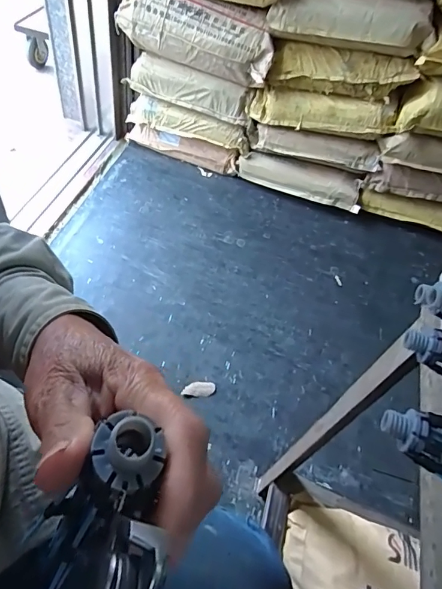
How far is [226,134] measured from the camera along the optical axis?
1318 mm

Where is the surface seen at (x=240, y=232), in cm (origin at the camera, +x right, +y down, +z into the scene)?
(5.6, -21.5, 135.0)

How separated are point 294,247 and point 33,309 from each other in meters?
1.171

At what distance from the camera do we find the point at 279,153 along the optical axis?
133.7cm

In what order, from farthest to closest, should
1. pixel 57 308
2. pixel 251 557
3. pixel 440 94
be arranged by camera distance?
pixel 440 94, pixel 251 557, pixel 57 308

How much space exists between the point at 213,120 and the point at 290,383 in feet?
2.686

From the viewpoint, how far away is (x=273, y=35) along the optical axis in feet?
3.526

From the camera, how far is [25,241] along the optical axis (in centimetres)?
28.7

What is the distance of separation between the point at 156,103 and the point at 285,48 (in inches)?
17.00

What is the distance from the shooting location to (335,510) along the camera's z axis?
0.846 metres

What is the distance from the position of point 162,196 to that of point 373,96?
701mm

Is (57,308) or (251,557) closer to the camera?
(57,308)

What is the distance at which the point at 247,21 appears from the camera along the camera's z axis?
105.7 centimetres

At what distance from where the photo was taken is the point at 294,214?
1425 mm

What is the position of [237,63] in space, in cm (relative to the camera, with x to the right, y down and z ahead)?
(4.3, -66.0, 111.0)

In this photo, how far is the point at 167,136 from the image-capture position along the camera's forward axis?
4.552 feet

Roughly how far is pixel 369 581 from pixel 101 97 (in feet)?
4.900

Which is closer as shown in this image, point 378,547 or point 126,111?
point 378,547

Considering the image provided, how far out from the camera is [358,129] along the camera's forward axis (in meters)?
1.204

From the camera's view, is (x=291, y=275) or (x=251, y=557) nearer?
(x=251, y=557)

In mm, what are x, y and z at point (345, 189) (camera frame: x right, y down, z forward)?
(392, -354, 1354)

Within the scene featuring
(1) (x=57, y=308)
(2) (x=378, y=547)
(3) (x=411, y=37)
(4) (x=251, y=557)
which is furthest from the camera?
(3) (x=411, y=37)

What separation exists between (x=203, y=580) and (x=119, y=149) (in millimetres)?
1317
